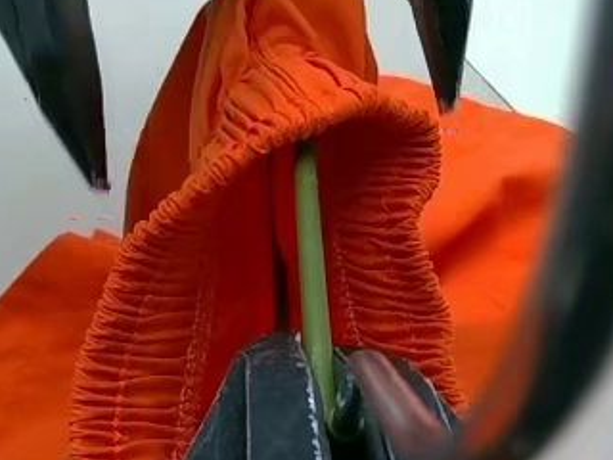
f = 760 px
Query: Tell me if the surface at [403, 114] is nearer to the camera than 7 cm.
Result: nope
Query: Which lies at the greater depth: the surface at [278, 27] or the surface at [108, 311]? Reply in plain English.
Result: The more distant is the surface at [278, 27].
Query: So how far away from us is the surface at [355, 305] in this picture? Reply in plain English.
Result: 12.3 cm from the camera.
Query: Camera distance of the surface at [374, 263]? Reply in plain English.
Result: Estimated at 12.3 cm.
Query: does the surface at [295, 50] sit further than 10 cm away from the lens
Result: yep
Query: Estimate the camera's range to the surface at [286, 146]. Reply in plain English.
Result: Roughly 11.9 cm from the viewpoint.
